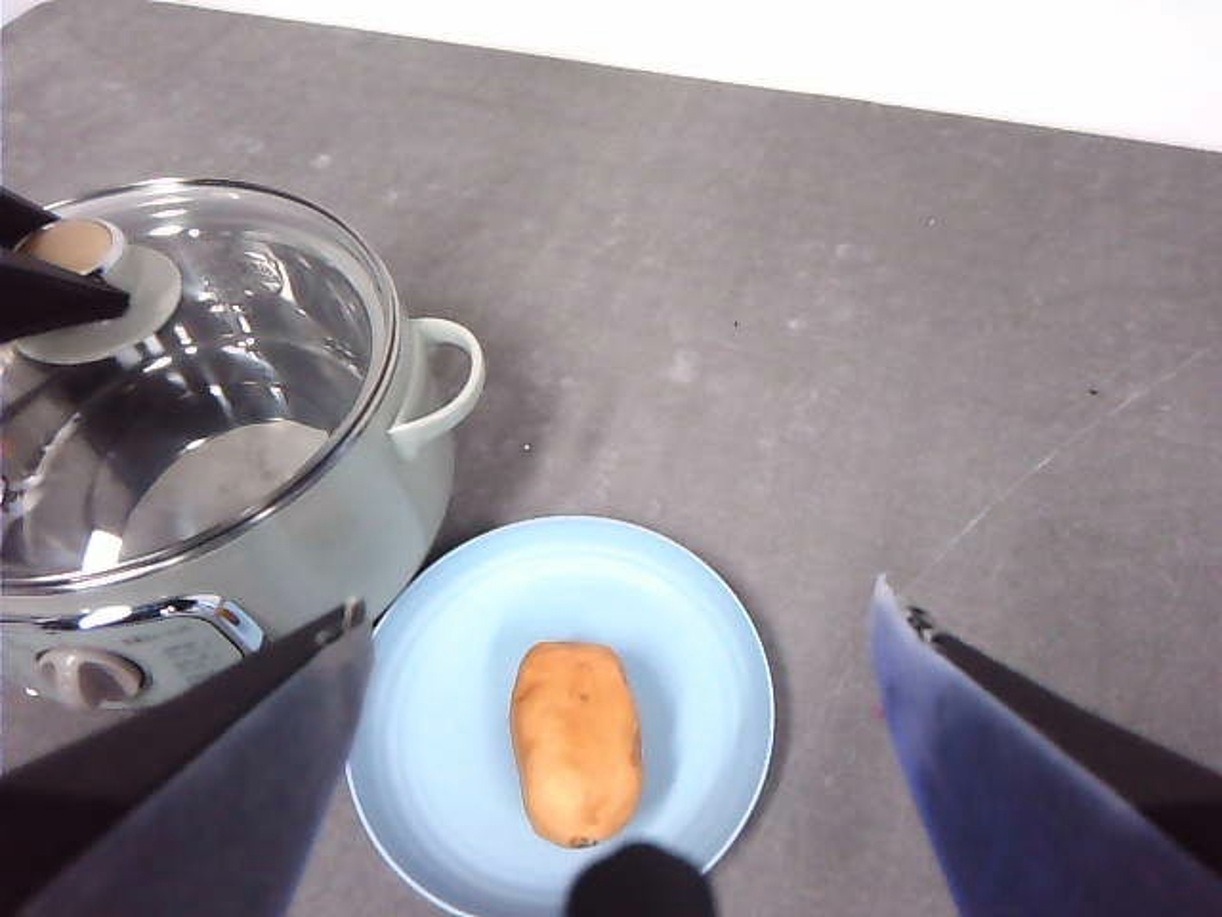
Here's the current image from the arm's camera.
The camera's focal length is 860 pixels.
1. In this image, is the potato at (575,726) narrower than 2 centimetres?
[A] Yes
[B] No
B
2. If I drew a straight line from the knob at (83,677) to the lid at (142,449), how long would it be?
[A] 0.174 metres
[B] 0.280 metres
A
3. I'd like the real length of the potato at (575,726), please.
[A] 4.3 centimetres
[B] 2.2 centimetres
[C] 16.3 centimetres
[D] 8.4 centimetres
D
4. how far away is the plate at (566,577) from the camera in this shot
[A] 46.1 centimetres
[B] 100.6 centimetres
A
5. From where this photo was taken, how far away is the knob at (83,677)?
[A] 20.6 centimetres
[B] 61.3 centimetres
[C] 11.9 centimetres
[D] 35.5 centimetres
D
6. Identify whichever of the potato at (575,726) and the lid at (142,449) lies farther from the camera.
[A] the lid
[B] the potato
A
